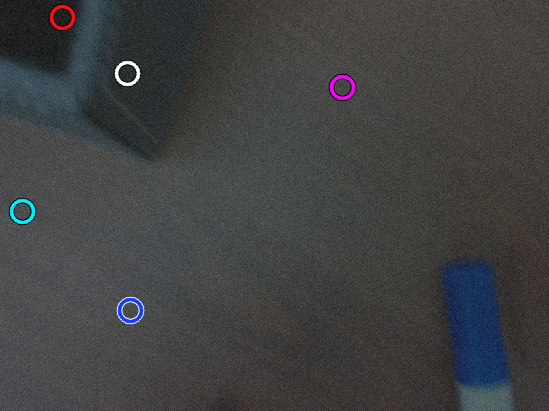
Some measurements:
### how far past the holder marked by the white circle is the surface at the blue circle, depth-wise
Roughly 2 inches farther from the camera.

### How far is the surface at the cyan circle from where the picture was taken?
I'd say 6 inches.

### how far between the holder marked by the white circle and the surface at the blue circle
They're about 3 inches apart.

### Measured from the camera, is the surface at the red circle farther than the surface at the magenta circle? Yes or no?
no

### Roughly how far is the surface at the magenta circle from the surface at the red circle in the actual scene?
About 3 inches, straight-line.

